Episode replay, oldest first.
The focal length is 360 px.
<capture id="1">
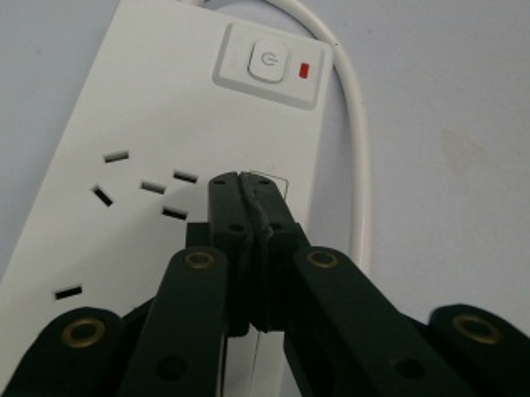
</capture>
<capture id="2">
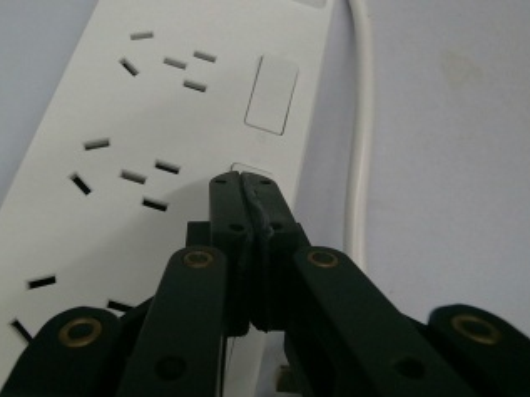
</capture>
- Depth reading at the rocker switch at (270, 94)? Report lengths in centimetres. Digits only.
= 12.8
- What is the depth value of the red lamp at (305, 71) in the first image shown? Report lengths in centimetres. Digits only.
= 13.4
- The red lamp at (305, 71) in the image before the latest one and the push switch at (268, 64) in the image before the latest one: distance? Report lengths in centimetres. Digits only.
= 1.4
